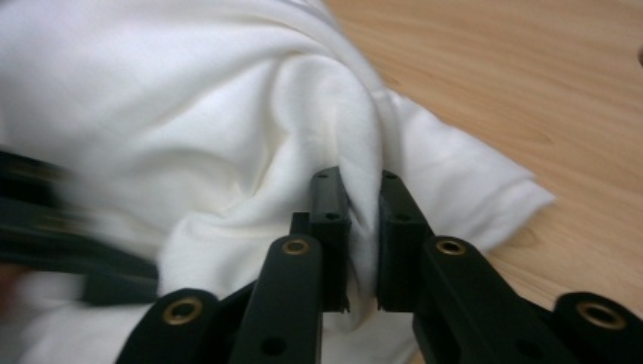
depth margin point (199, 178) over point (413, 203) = 0.07 metres
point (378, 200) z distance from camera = 0.10 metres
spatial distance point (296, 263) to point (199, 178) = 0.10 metres
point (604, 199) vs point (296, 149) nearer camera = point (296, 149)
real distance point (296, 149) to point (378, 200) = 0.04 metres
